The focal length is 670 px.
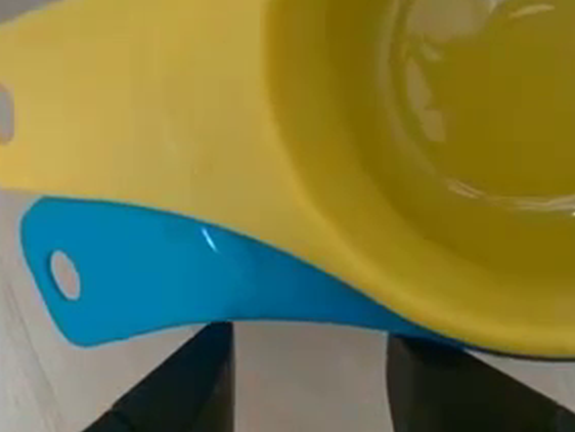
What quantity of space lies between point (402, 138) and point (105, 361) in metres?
0.099

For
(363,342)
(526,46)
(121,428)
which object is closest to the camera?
(121,428)

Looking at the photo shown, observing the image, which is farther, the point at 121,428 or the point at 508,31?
the point at 508,31

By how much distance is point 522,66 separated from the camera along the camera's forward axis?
11.2 centimetres

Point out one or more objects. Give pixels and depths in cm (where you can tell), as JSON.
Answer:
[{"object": "light blue measuring cup", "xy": [199, 279]}, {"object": "yellow measuring cup", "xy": [528, 84], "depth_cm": 11.2}]

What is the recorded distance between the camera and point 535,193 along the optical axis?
11.1 cm

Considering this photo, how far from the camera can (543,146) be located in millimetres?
111

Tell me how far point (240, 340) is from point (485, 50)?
0.085 meters

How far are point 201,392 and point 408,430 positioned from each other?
0.035 meters

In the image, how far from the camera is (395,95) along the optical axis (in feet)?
0.374

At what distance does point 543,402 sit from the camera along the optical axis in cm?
7.7

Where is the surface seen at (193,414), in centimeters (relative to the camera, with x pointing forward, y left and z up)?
(7.0, 1.0, -2.1)

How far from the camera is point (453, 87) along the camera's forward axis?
0.375ft

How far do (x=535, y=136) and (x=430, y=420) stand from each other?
0.170 feet

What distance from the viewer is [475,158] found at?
0.374ft

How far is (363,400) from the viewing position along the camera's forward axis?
5.93 inches

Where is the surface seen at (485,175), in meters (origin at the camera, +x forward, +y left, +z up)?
(0.113, -0.033, 0.007)

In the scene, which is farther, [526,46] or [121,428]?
[526,46]
